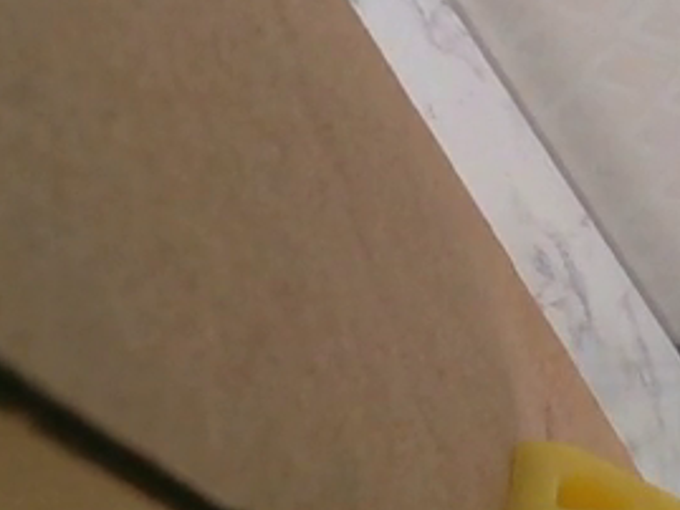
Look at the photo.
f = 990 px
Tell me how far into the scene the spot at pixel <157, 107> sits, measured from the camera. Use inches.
2.5
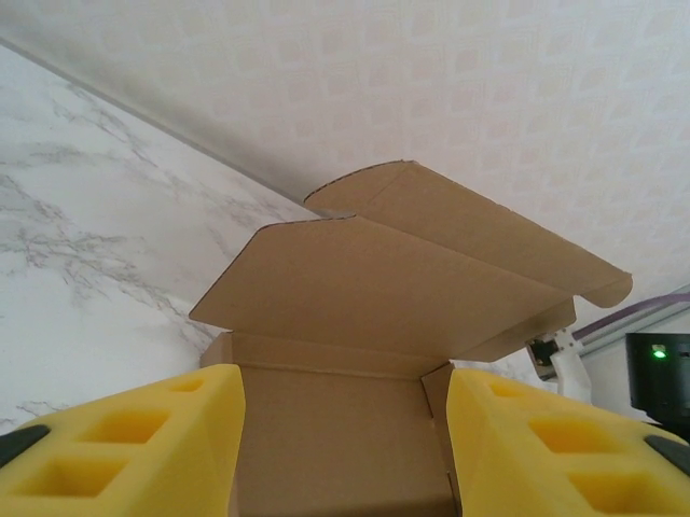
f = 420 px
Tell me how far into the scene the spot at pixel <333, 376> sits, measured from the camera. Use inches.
16.2
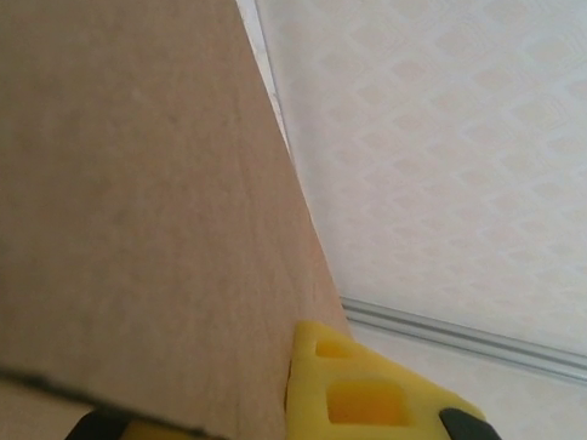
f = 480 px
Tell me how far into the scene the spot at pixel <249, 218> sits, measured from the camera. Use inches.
3.3
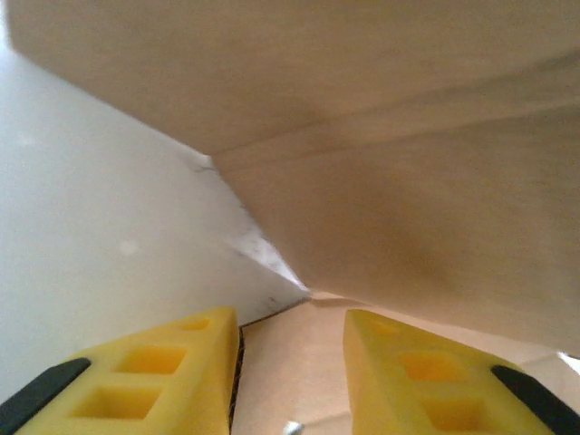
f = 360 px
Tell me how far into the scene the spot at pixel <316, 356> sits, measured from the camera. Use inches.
5.0
